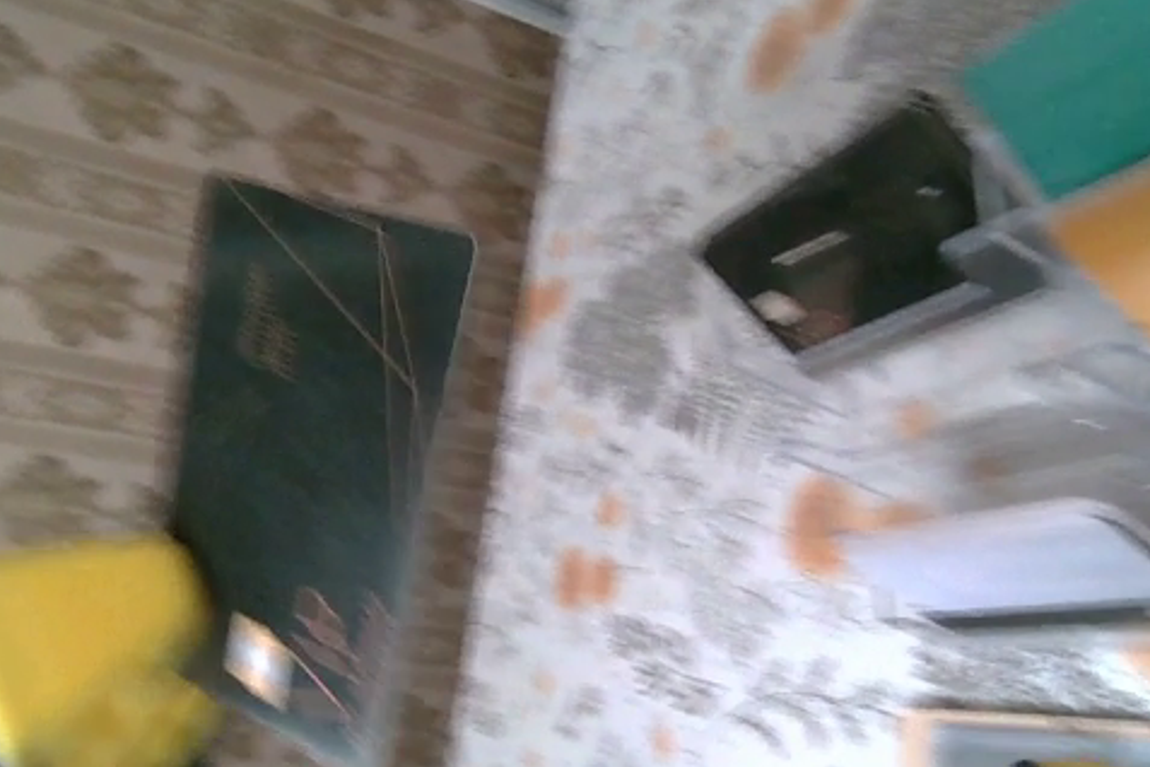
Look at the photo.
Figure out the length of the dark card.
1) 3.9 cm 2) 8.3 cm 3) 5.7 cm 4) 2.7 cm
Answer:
2)
